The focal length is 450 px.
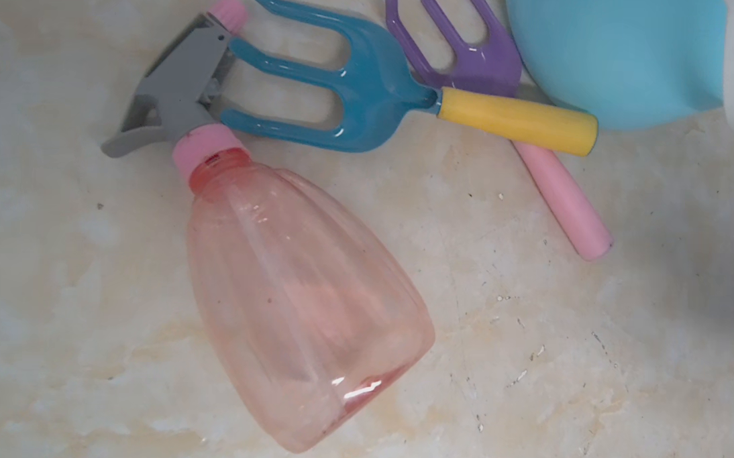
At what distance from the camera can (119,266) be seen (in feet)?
0.770

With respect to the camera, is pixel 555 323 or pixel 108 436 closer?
pixel 108 436

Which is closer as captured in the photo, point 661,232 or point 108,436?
point 108,436

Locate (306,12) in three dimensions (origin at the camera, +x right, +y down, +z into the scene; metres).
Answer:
(-0.030, -0.110, 0.259)

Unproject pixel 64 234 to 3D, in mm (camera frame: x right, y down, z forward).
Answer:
(-134, 3, 231)

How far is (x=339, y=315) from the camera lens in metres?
0.181

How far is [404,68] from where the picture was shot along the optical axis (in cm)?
25.7

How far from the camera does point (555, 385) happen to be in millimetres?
291

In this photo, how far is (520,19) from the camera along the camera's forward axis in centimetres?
27.4

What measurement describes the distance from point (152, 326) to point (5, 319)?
0.055m

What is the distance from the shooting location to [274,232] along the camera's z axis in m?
0.189

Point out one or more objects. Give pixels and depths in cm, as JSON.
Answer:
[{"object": "teal fork", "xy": [337, 81], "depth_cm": 25.8}, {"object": "pink spray bottle", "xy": [301, 297], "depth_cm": 18.0}, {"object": "purple rake", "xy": [455, 33], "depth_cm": 28.2}]

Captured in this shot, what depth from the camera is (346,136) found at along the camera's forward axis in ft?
0.842

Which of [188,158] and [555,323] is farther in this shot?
[555,323]

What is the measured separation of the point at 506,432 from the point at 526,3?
0.253 metres

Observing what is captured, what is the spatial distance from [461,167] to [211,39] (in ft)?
0.493

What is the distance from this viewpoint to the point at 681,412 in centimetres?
31.8

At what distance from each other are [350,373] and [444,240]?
0.122 metres
